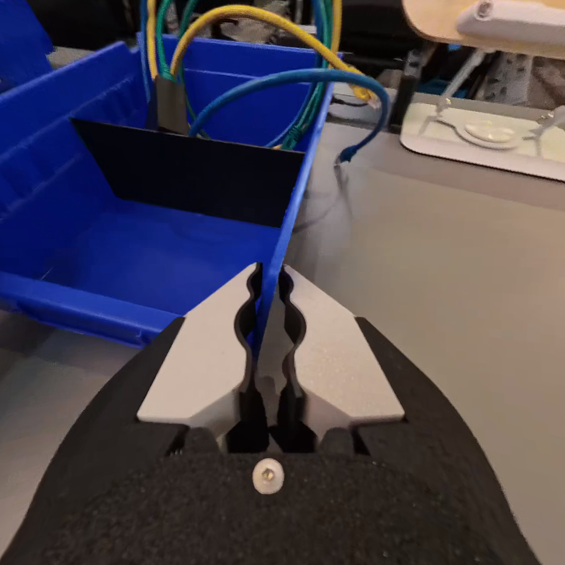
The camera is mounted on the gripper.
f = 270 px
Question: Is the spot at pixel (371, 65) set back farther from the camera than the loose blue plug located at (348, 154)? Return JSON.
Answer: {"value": true}

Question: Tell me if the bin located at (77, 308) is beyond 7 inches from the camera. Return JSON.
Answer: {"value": false}

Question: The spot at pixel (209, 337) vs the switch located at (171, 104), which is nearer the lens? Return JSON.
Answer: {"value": "spot at pixel (209, 337)"}

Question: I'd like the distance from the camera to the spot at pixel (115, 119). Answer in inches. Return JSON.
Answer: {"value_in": 10.2}

